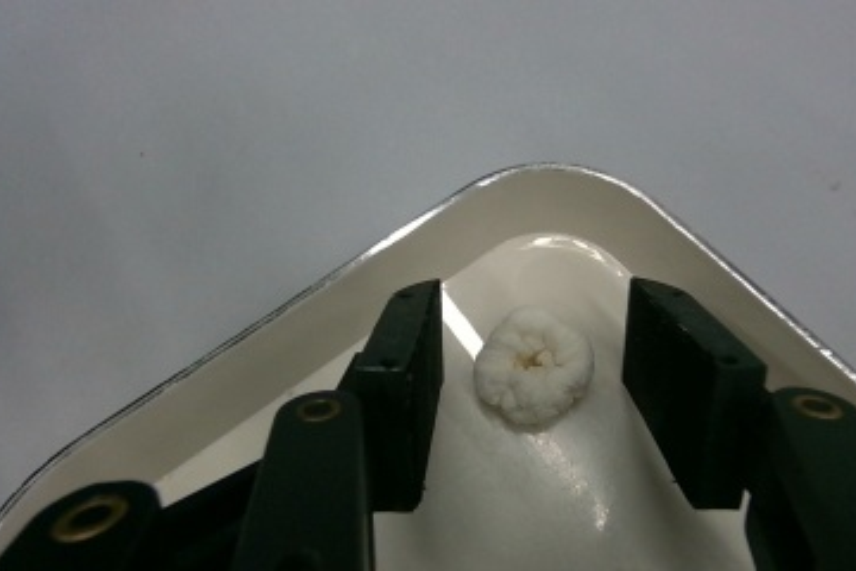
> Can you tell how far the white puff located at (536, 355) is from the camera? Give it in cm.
10.4 centimeters
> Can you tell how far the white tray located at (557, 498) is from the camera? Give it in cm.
10.2 centimeters
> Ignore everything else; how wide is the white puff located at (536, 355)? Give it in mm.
22 millimeters
